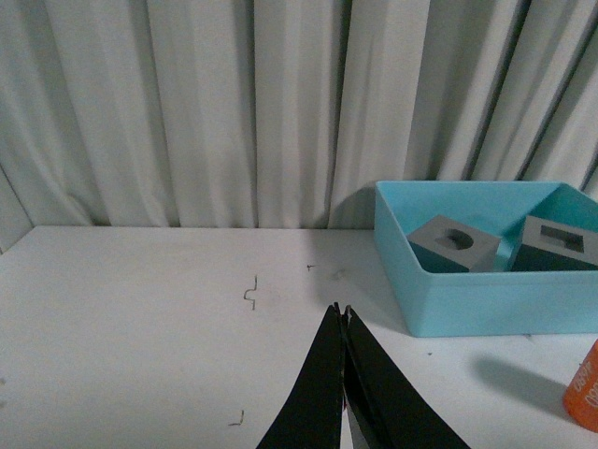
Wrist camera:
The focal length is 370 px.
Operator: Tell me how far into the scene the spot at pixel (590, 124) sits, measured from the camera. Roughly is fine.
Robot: about 55 cm
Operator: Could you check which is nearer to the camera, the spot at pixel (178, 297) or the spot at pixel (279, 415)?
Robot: the spot at pixel (279, 415)
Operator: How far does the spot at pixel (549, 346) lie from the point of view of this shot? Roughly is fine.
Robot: about 44 cm
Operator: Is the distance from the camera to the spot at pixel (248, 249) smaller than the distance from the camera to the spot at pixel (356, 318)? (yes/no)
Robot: no
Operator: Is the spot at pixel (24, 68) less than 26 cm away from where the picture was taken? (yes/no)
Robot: no
